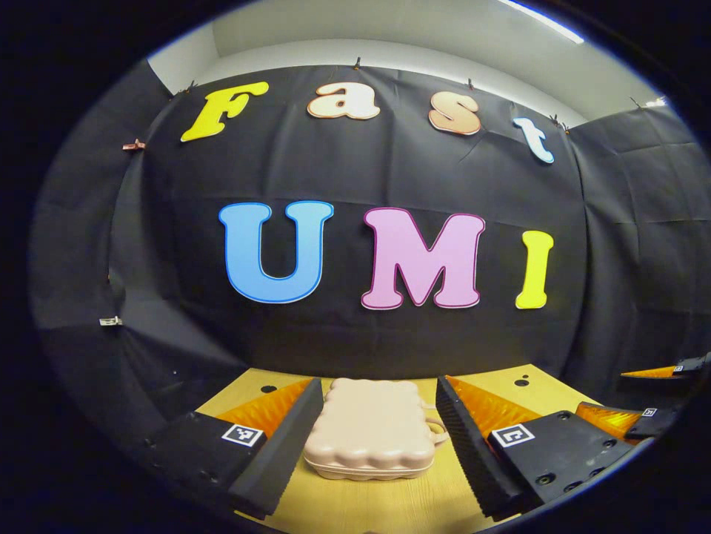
(1) Depth of point (405, 236) from the viewer?
Solution: about 0.630 m
(2) How far away from the viewer does point (521, 352) sit?
Solution: about 0.679 m
(3) camera to point (443, 355) distance pls
Solution: about 0.690 m
(4) What's the straight distance from point (405, 236) over to point (558, 300)?
Solution: about 0.666 m
(5) How far is point (443, 355) away from point (424, 189)?
Solution: about 0.588 m
(6) Depth of point (425, 269) from the viewer?
Solution: about 0.639 m
(7) Is the separation between point (435, 331) and the camera under 1.5 m?
Solution: yep
